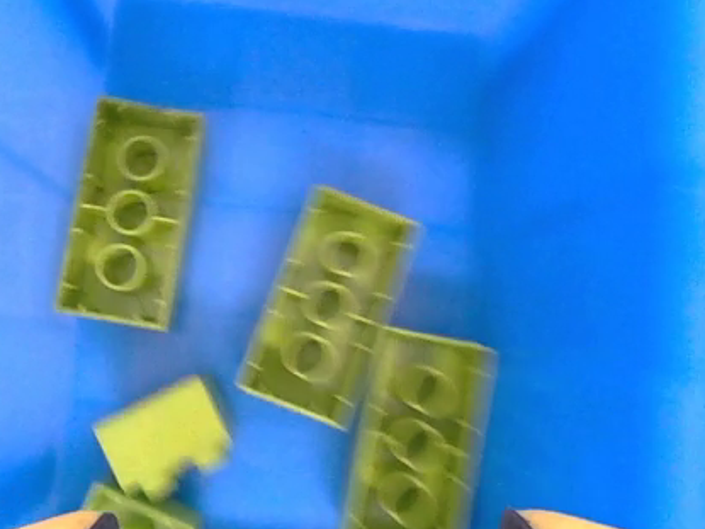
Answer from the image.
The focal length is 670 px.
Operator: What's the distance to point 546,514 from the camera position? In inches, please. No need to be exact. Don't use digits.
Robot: Three inches
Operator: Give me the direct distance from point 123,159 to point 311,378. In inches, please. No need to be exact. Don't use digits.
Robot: Three inches
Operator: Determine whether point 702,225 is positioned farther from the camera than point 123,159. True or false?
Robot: False
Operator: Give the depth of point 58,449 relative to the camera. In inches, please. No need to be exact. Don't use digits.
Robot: Seven inches
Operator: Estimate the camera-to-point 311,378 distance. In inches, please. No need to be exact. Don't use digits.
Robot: Eight inches
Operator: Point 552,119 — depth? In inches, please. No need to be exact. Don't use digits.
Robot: Seven inches
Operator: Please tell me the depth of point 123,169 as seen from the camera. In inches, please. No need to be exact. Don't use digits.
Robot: Eight inches
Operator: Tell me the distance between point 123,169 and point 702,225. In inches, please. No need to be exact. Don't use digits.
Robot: Six inches
